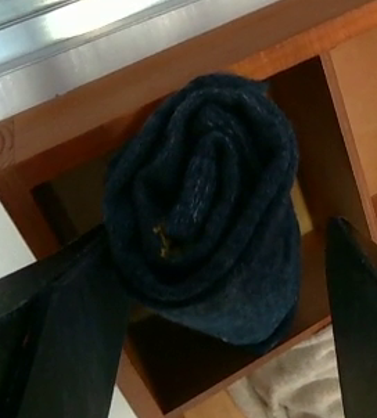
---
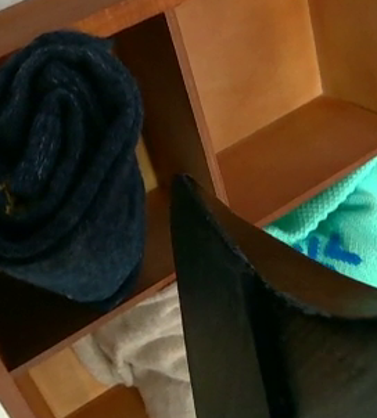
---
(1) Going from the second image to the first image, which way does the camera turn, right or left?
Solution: left
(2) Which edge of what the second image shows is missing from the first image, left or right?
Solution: right
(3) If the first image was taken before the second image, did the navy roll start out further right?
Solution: yes
